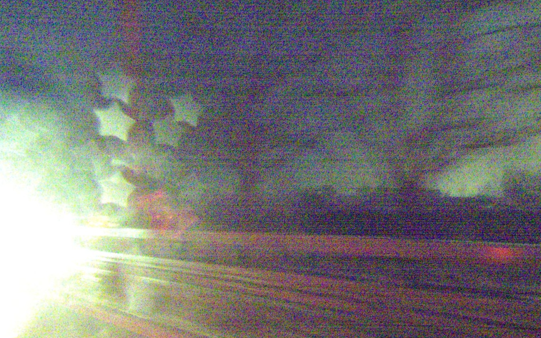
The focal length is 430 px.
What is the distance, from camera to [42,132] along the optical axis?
2170 centimetres

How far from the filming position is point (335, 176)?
13.7 metres

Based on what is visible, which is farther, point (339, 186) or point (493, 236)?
point (339, 186)

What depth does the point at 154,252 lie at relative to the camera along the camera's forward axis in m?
7.51

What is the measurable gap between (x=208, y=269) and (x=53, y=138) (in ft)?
37.0

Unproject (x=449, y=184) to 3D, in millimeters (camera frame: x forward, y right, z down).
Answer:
(9774, 4183, 336)

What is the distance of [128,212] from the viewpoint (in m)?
10.3

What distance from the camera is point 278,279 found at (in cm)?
2438

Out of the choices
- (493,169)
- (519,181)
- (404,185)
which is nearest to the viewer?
(404,185)

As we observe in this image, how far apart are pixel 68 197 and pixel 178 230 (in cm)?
1892

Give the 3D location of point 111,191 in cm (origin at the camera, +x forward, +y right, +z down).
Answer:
(1071, -373, 54)

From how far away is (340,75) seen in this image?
160 cm

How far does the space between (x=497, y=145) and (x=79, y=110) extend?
64.7 ft

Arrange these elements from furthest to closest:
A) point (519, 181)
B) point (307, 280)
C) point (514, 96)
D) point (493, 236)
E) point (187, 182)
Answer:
1. point (187, 182)
2. point (307, 280)
3. point (519, 181)
4. point (514, 96)
5. point (493, 236)

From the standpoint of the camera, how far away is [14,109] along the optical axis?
74.7 feet

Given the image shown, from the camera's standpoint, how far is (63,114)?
2531 centimetres

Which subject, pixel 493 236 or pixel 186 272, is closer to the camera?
pixel 493 236

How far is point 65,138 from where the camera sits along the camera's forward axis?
2555cm

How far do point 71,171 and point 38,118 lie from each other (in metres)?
2.68

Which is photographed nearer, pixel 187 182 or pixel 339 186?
pixel 339 186

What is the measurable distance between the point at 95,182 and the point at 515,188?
65.5 ft

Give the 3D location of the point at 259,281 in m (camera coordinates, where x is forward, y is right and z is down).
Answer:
(23.49, -0.57, 5.99)

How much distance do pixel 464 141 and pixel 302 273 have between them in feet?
43.7
